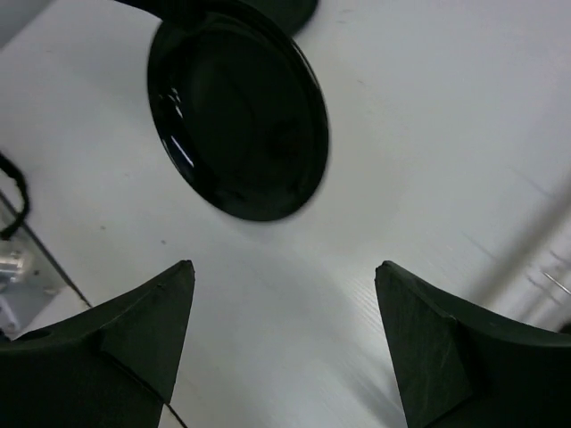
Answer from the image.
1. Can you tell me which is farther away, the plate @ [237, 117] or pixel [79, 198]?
pixel [79, 198]
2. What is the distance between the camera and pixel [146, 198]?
roughly 425 millimetres
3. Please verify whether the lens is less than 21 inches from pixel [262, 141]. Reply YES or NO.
YES
